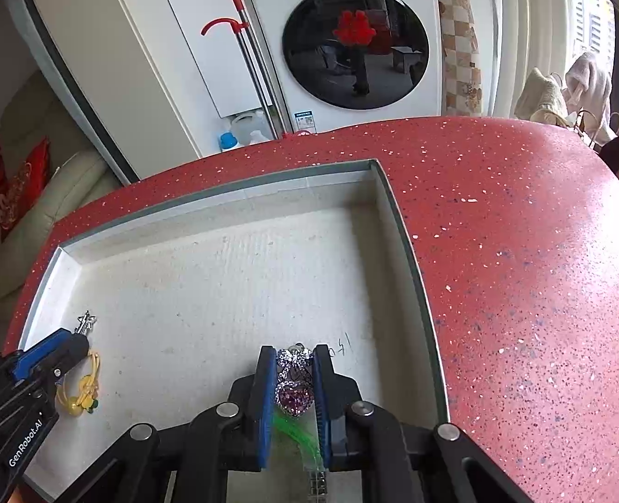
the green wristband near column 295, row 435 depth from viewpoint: 10.1 cm
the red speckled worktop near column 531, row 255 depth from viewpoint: 14.1 cm
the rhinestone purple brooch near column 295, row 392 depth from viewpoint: 10.4 cm
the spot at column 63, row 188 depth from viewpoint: 60.5 cm
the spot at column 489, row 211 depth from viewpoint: 16.8 cm
